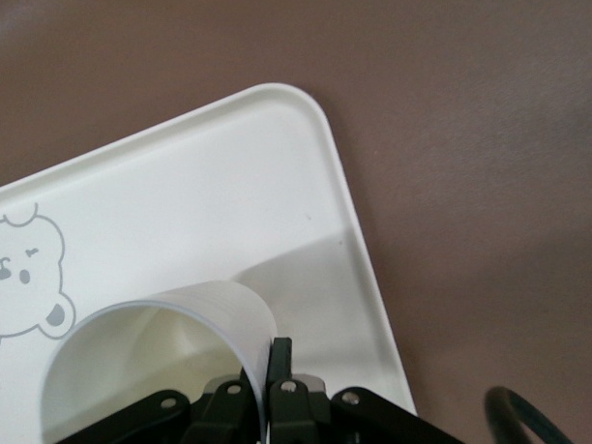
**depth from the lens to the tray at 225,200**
About 21.7cm.

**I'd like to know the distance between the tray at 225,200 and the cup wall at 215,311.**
It's about 9.3cm.

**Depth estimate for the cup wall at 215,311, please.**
The cup wall at 215,311 sits about 13.6cm away.

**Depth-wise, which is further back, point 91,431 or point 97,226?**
The more distant is point 97,226.

